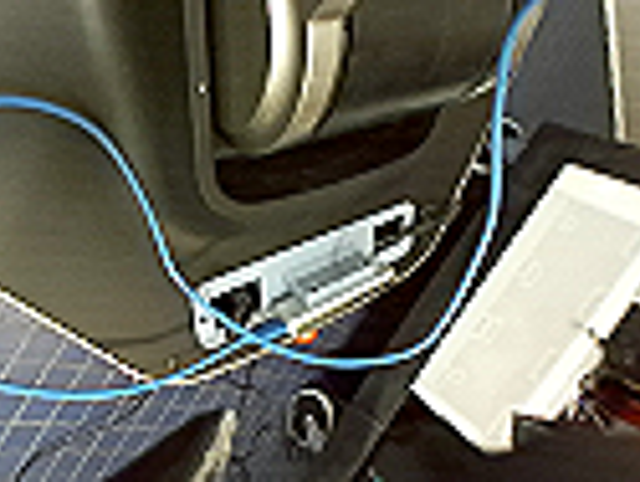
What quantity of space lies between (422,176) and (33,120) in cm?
30.8

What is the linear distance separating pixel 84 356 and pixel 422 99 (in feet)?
1.984

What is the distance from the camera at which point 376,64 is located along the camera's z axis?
207 millimetres

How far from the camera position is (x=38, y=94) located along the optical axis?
0.201m

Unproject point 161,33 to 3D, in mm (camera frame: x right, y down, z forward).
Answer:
(-73, -95, 207)

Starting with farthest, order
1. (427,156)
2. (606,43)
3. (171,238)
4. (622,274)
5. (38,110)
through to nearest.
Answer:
(606,43), (622,274), (427,156), (171,238), (38,110)

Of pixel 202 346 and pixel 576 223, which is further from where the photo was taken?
pixel 576 223

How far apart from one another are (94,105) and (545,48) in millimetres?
1180

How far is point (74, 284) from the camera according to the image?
23.8 cm

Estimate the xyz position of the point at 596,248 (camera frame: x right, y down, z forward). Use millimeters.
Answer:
(484, 14, 848)

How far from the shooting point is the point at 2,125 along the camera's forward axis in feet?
0.638

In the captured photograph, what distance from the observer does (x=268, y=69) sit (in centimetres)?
18.9

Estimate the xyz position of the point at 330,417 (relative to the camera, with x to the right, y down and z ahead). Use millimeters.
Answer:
(24, 428, 1107)

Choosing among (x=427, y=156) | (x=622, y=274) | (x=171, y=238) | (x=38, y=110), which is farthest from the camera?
(x=622, y=274)

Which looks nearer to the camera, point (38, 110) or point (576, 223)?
point (38, 110)

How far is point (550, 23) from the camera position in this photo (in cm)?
110.1

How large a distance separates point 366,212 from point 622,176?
27.40 inches

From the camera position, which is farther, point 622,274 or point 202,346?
point 622,274

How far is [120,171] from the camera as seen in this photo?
0.237 meters

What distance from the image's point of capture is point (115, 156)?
225 millimetres

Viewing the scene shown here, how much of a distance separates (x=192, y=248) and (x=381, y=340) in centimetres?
103.2

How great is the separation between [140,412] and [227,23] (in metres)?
0.742

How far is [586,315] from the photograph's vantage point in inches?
32.37
